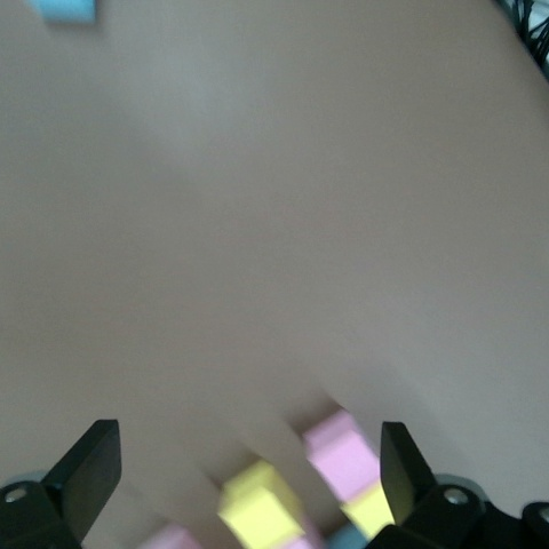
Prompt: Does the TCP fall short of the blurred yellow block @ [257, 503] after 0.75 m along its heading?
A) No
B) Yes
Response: A)

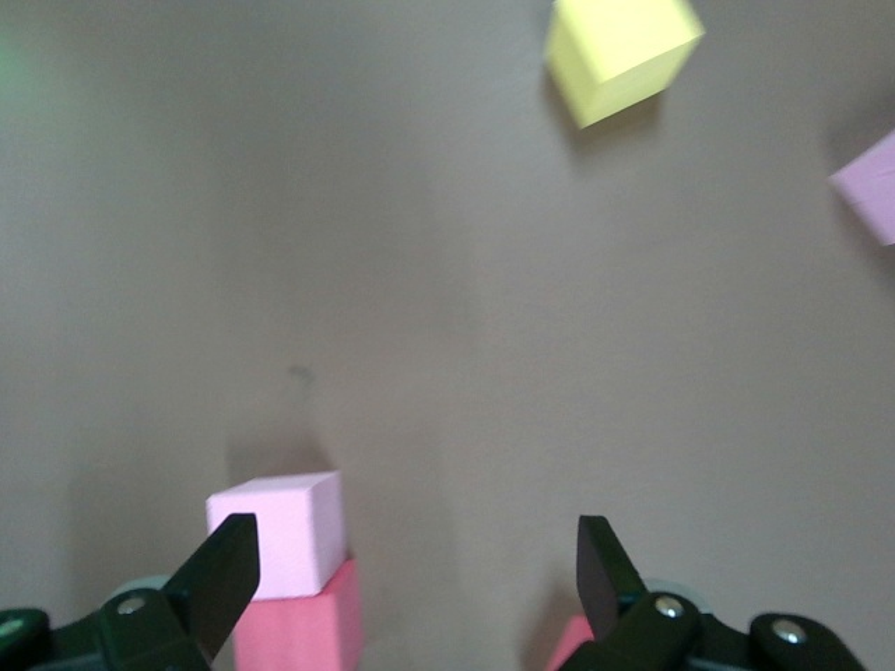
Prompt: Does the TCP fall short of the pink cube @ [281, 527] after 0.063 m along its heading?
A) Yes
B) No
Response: A)

